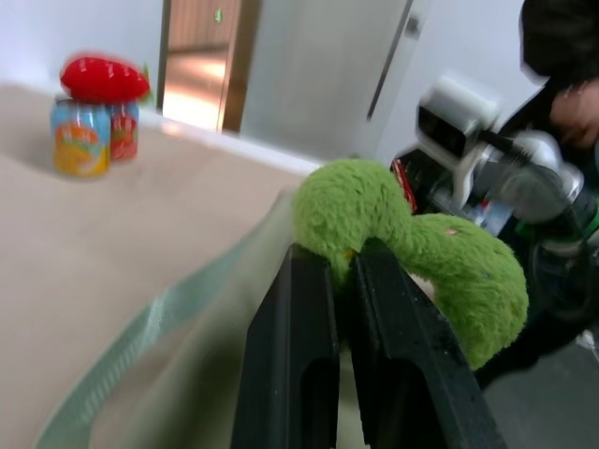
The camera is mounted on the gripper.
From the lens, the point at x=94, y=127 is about 42.1 centimetres away.
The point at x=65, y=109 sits 40.6 centimetres from the camera.
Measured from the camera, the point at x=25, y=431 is 20.6 centimetres away.
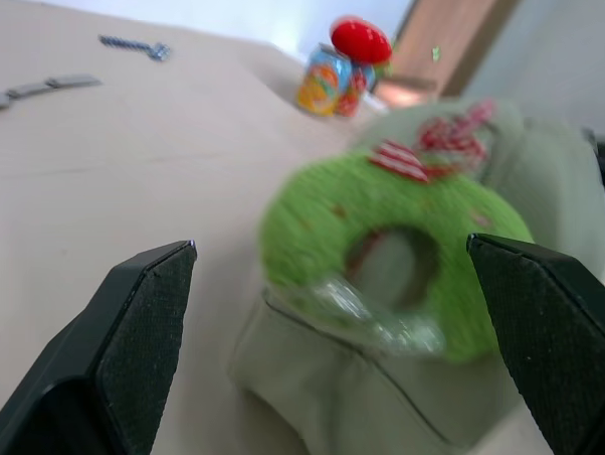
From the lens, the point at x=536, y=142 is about 14.6 centimetres away.
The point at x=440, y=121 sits 14.3 centimetres from the camera.
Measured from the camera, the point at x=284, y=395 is 16.3 centimetres away.
